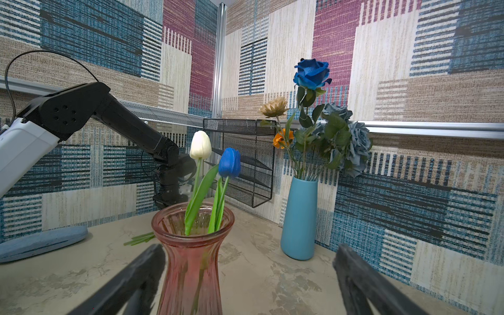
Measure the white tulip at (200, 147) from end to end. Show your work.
Physical size: about 4.2 cm
Endpoints: (199, 158), (204, 131)
Size in the image = sqrt((204 - 199)^2 + (158 - 131)^2) = 27 px
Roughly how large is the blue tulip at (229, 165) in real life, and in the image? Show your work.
Physical size: about 4.4 cm
Endpoints: (229, 147), (229, 176)
Size in the image = 176 - 147 = 29 px
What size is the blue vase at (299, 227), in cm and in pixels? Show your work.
Physical size: about 21.2 cm
Endpoints: (296, 259), (304, 180)
Size in the image = sqrt((304 - 296)^2 + (259 - 180)^2) = 79 px
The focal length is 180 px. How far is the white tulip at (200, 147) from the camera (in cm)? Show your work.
Distance = focal length * physical size / size in the image = 180 * 4.2 / 27 = 28.0 cm
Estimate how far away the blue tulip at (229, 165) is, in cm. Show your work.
Distance = focal length * physical size / size in the image = 180 * 4.4 / 29 = 27.3 cm
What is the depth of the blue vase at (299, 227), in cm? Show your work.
Distance = focal length * physical size / size in the image = 180 * 21.2 / 79 = 48.3 cm
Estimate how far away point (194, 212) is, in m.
0.243
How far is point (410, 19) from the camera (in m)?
0.462
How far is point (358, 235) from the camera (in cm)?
56.1
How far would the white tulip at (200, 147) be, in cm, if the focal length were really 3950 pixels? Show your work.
Distance = focal length * physical size / size in the image = 3950 * 4.2 / 27 = 614.4 cm
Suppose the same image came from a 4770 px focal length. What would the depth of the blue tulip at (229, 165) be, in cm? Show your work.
Distance = focal length * physical size / size in the image = 4770 * 4.4 / 29 = 723.7 cm
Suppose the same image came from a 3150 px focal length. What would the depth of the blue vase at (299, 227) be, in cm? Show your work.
Distance = focal length * physical size / size in the image = 3150 * 21.2 / 79 = 845.3 cm
